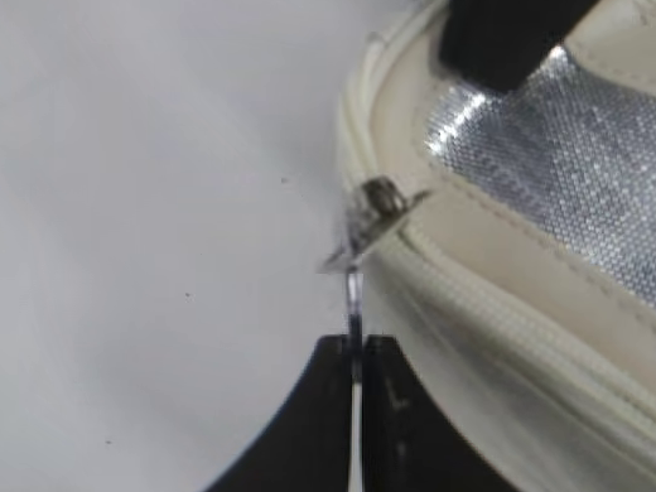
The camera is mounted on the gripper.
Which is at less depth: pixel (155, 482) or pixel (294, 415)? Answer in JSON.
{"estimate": "pixel (294, 415)"}

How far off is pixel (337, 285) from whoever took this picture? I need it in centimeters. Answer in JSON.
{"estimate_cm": 23.1}

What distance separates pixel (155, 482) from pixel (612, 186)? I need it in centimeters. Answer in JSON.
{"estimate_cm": 16.5}

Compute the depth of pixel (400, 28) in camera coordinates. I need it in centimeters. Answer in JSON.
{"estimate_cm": 13.2}

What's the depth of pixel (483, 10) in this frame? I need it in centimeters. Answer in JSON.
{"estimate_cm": 12.5}

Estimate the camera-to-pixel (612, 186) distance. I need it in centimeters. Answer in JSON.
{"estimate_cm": 12.8}

